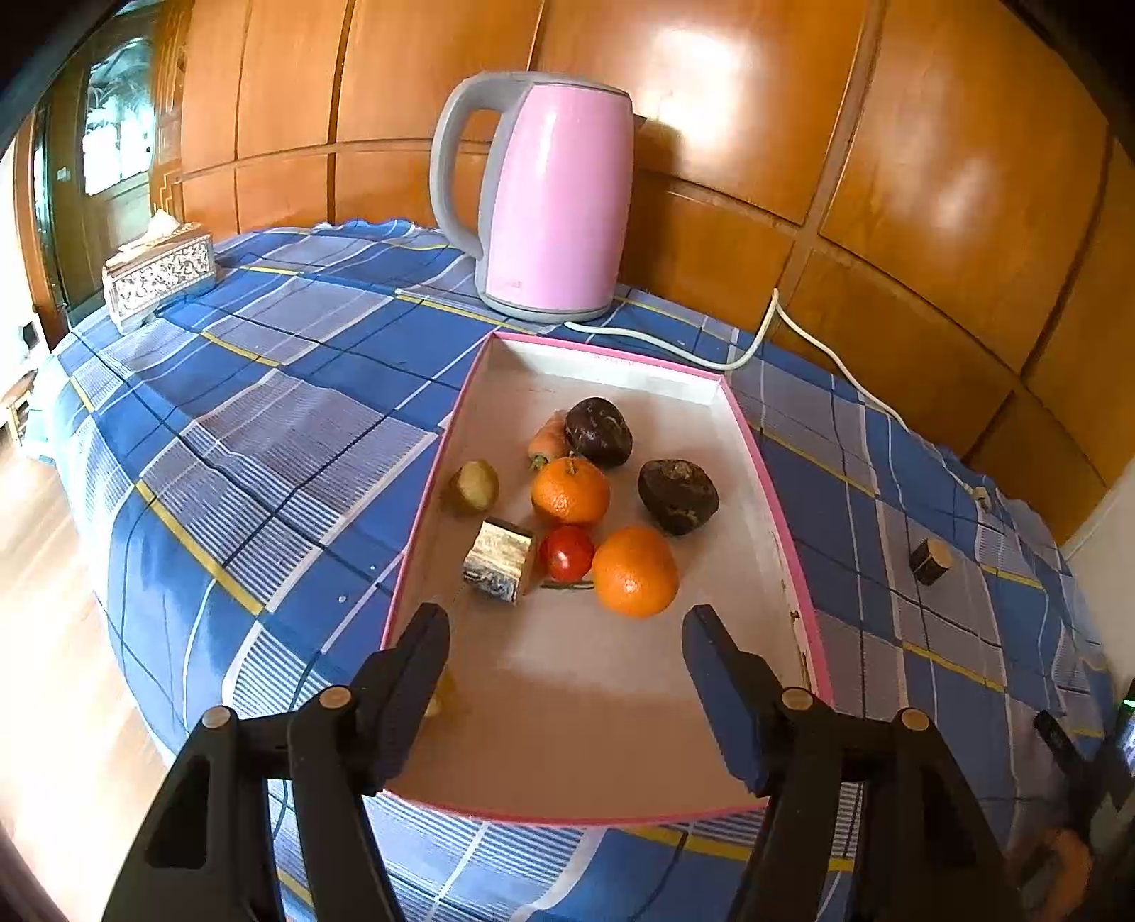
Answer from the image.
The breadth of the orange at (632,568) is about 36 mm.
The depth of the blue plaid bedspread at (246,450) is 221 mm.
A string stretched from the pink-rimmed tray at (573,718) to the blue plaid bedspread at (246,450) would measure 244 mm.
